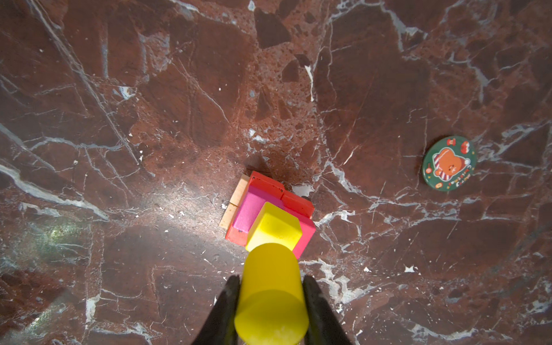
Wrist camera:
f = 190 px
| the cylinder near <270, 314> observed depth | 7.3 centimeters |
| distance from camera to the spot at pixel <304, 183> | 19.0 centimeters |
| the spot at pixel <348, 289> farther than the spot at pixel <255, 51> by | 6.9 centimeters |
